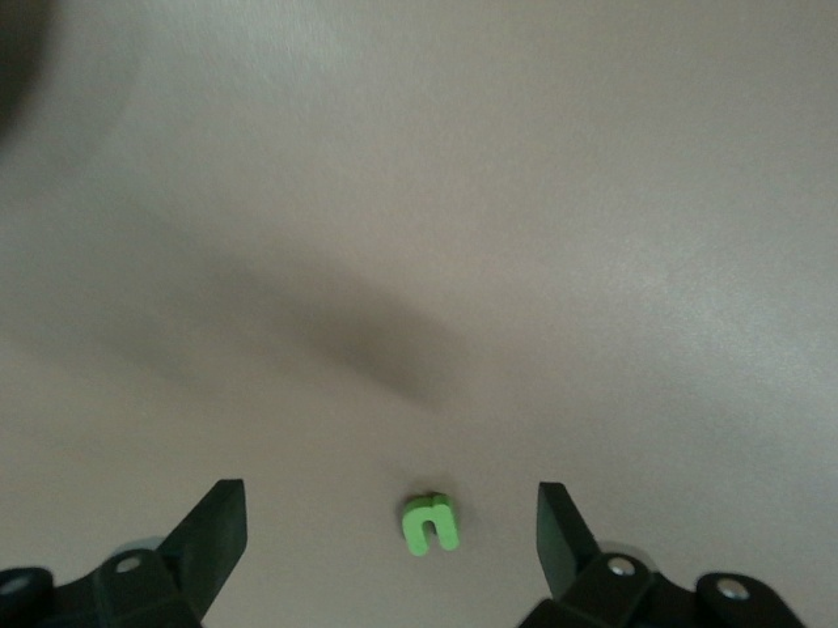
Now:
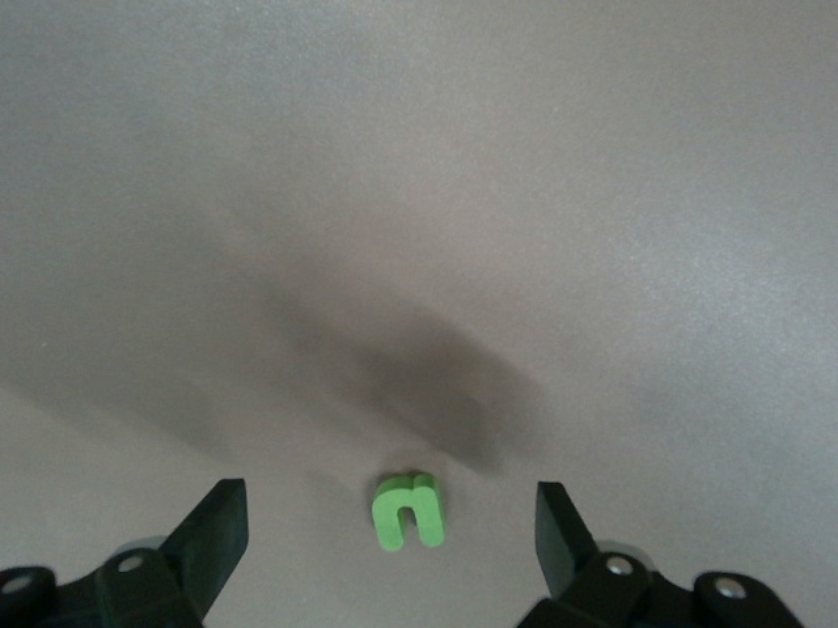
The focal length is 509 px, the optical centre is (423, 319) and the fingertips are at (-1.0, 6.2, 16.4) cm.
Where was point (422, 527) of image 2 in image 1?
[441, 535]
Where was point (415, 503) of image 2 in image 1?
[435, 517]
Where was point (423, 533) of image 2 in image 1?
[442, 539]
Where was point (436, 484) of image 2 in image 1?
[449, 501]
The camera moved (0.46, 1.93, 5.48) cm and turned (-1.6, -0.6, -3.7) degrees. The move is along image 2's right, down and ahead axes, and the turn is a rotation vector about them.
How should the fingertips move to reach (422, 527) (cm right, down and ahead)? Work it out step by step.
Match in image 1: (441, 535)
Lens distortion: small
Without the rotation = (441, 535) rotated by (1.6, 0.6, 3.7) degrees = (433, 519)
Shift in x = 433 − 422 = 11 px
Pixels from centre = 433 − 423 = 10 px
Depth = (focal length × move right − pixels from centre × move ahead) / shift = (509 × 0.46 − 10 × 5.48) / 11 = (234.14 − 54.8) / 11 = 179.34 / 11 = 16.3 cm
Right of the camera = (x − centre x) × depth / focal length = (422 − 423) × 16.3 / 509 = 0.0 cm
Down from the camera = (y − centre y) × depth / focal length = (527 − 319) × 16.3 / 509 = 6.7 cm
Offset = (right, down, depth) − fingertips = (0.0, 6.7, 16.3) − (-1.0, 6.2, 16.4) = (1.0, 0.5, -0.1) cm
Between the fingers? yes
